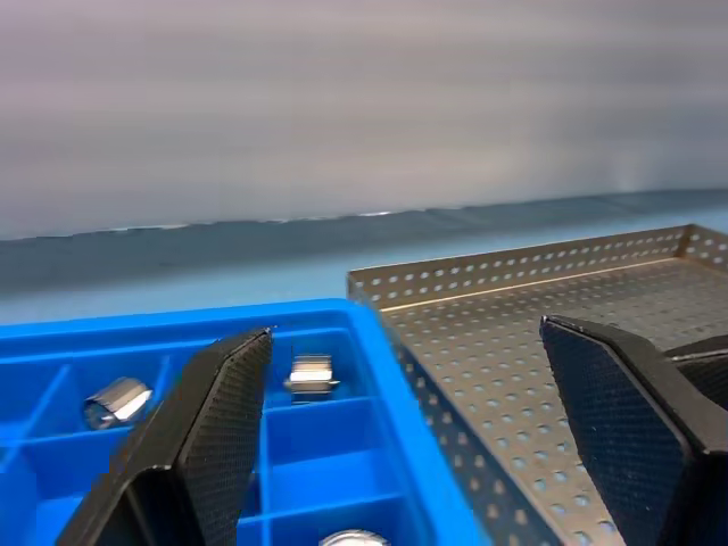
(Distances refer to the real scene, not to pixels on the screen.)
Query: How far off is the spot at pixel (184,195) from the spot at pixel (284,294)?
Result: 0.210 m
Query: Quick one: the spot at pixel (469,113) or the spot at pixel (47,281), which is farther out from the camera?
Result: the spot at pixel (469,113)
Query: distance from the spot at pixel (706,240) to the spot at pixel (469,113)?
Result: 0.299 m
Query: how far away is the spot at pixel (184,195) from the camera in this shot
Result: 0.511 m
Query: The spot at pixel (284,294) is how far from the camera?
Result: 0.393 m
Query: Out of the spot at pixel (706,240) and the spot at pixel (333,395), which one is the farther away?
Result: the spot at pixel (706,240)
Query: Is it more than 0.1 m from the camera to the spot at pixel (289,329)?
Result: yes
